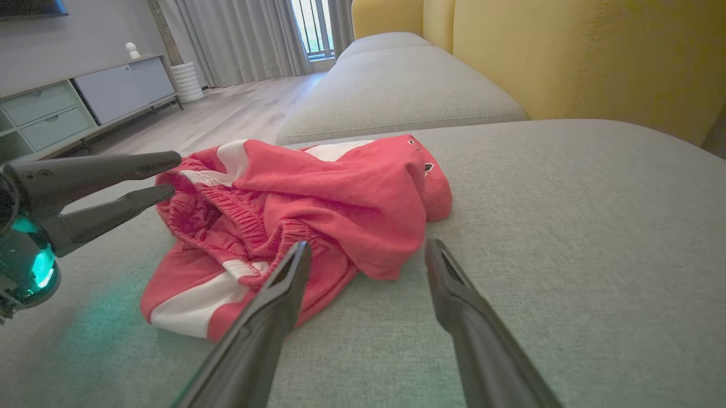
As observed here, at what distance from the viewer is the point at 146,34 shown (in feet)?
8.654

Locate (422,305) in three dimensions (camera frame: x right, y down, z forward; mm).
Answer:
(36, 48, 170)

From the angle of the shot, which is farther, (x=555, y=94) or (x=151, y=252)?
(x=555, y=94)

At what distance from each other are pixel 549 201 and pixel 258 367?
0.815 feet

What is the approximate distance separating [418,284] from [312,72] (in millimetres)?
3836

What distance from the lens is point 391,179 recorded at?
163 mm

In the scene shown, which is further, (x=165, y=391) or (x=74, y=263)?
(x=74, y=263)

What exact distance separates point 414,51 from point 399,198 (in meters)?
1.248

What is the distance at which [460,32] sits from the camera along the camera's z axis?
3.899 ft

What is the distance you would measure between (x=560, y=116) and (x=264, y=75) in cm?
376.3

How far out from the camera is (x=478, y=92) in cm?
62.2

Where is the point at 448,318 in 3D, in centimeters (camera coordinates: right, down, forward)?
(2.5, 2.7, 8.2)

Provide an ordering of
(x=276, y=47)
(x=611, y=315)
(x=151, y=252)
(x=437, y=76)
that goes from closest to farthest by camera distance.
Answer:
(x=611, y=315) < (x=151, y=252) < (x=437, y=76) < (x=276, y=47)

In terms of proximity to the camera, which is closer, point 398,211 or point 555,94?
point 398,211

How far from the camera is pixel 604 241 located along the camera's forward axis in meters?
0.189

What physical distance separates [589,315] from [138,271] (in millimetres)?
317

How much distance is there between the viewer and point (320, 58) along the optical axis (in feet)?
11.234

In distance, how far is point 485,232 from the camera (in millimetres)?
209

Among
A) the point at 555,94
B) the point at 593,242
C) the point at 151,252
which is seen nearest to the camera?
the point at 593,242

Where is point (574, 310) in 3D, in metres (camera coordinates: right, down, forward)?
(0.120, 0.048, 0.156)

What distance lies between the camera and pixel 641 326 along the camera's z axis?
14.4 cm

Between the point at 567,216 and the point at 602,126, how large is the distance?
257 millimetres

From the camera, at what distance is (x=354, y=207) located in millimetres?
172
